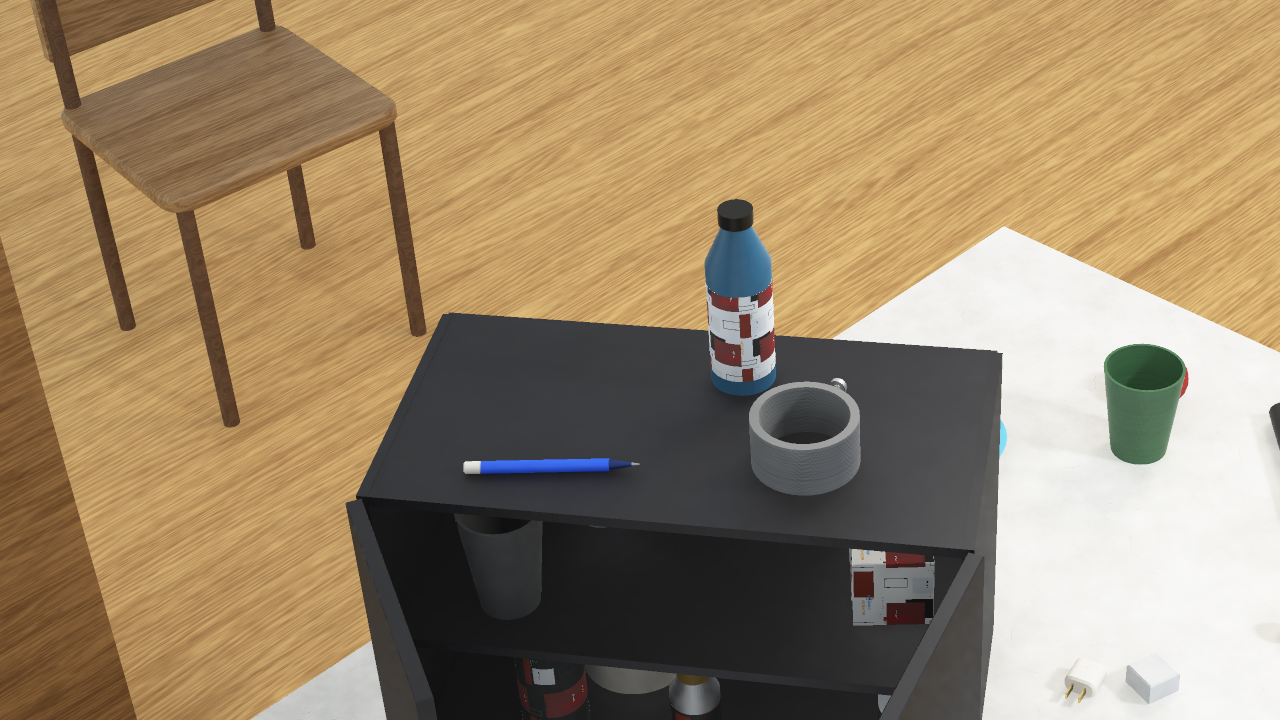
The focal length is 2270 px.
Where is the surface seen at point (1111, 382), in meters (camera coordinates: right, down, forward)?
(0.483, 0.023, 2.324)

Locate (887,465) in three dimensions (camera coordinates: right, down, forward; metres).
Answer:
(0.205, 0.088, 1.884)

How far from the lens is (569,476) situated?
74.86 inches

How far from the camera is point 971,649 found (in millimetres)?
1814

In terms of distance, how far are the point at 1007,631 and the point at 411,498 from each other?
0.64 meters

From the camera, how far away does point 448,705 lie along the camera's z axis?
2.15 metres

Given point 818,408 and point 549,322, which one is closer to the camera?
point 818,408

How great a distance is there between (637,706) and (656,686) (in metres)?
0.03

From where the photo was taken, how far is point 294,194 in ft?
13.74

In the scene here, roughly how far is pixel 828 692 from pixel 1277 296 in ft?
6.80

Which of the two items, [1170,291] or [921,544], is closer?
[921,544]

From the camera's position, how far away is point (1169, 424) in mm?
2349

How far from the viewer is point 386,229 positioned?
14.102 feet

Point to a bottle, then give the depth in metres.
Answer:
(740, 304), 1.916 metres

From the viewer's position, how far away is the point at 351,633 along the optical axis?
3407 millimetres

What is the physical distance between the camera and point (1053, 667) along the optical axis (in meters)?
2.15

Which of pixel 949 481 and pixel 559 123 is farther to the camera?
pixel 559 123

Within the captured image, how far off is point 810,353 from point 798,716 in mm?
348
